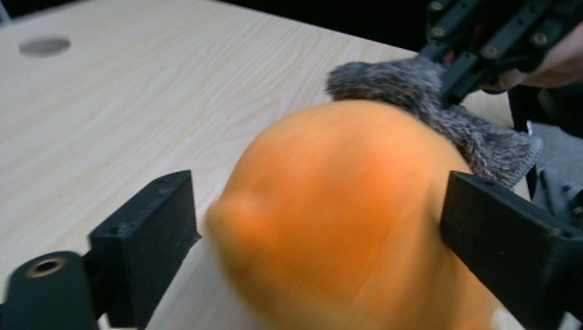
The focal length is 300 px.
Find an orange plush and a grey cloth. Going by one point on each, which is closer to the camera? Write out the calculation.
Orange plush: at (338, 263), depth ≈ 9.0 cm
Grey cloth: at (399, 83), depth ≈ 15.8 cm
Compare the depths: 9.0 < 15.8
Closer: orange plush
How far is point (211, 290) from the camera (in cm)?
16.8
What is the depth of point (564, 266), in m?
0.06
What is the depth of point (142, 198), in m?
0.08
